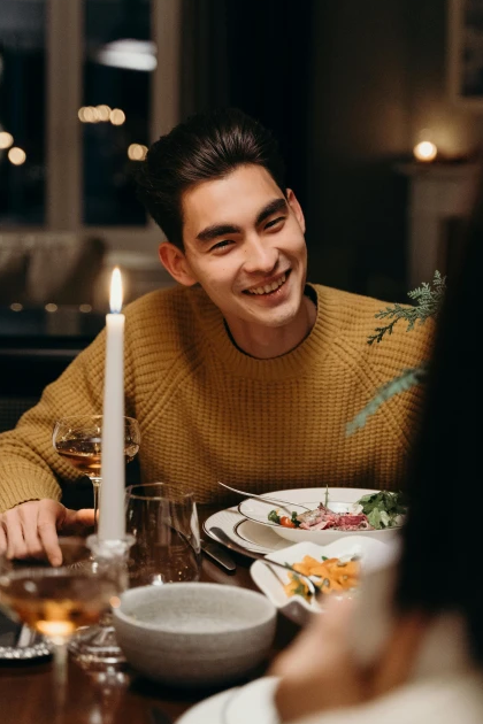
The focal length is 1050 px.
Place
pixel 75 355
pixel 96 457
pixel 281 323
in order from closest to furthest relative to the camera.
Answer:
1. pixel 96 457
2. pixel 281 323
3. pixel 75 355

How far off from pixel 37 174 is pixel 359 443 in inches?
195

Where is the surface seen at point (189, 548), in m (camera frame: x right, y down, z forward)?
(-0.05, 0.20, 1.09)

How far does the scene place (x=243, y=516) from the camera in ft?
4.75

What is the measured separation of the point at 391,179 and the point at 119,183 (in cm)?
166

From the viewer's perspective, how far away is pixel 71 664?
0.98m

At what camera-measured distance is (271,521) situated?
1366 millimetres

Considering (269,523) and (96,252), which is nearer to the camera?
(269,523)

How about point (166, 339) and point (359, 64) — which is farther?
point (359, 64)

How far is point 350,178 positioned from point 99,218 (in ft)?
5.11

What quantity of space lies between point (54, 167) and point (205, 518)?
511 centimetres

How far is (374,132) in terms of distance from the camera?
627 centimetres

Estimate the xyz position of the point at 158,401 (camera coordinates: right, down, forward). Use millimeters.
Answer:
(-152, 72, 1899)

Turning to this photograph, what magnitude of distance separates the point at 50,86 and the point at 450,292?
6125 mm

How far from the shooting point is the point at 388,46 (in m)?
6.27

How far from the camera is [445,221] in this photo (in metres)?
5.89

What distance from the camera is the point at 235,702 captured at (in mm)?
769

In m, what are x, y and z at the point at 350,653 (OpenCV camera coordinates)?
(0.06, 0.15, 0.53)

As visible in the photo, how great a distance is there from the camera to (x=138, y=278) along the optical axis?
239 inches

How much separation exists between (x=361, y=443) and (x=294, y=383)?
0.16 m

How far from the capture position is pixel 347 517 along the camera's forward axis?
1.37 m

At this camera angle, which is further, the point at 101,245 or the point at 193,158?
the point at 101,245

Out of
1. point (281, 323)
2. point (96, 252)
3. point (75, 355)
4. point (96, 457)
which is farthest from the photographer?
point (96, 252)
